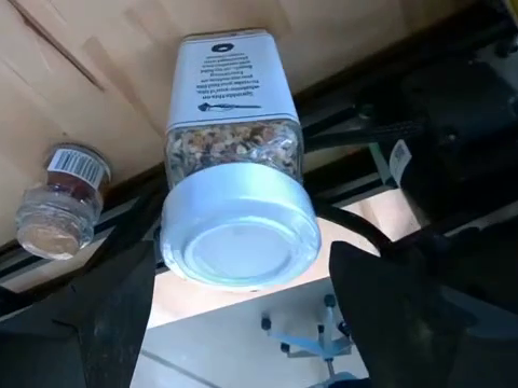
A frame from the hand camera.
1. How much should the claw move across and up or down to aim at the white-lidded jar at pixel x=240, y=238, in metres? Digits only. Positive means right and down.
[0.00, -0.01]
